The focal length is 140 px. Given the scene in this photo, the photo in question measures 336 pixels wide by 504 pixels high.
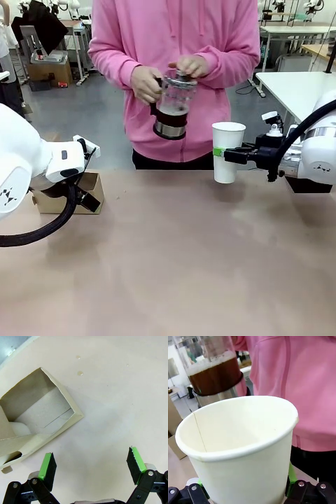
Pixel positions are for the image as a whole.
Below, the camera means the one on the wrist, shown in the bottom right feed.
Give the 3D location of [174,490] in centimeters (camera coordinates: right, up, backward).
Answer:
(-5.5, -5.1, -8.4)

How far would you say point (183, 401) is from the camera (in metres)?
4.406

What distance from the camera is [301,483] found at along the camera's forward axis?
0.095m

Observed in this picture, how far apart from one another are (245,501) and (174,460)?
0.474 m

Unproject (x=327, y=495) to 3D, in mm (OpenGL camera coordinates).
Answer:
(53, -50, -79)

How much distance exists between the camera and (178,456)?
447 mm

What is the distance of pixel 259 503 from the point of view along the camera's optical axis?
8.2cm

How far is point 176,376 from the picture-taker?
502.2 cm

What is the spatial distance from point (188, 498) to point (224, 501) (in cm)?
2.7

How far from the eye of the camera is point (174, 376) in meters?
5.002

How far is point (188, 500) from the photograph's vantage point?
83 mm

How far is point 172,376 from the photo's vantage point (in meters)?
4.943
